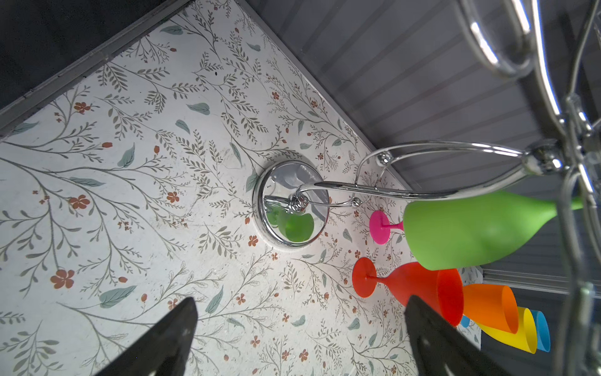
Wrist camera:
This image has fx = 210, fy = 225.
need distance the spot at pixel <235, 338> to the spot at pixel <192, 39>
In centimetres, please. 43.4 cm
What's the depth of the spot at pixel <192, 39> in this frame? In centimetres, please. 34.1 cm
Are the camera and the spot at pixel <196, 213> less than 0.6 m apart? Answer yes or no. yes
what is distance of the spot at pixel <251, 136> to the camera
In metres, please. 0.368 m
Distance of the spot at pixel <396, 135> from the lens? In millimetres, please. 532 mm
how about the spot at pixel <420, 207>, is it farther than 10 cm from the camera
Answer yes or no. yes
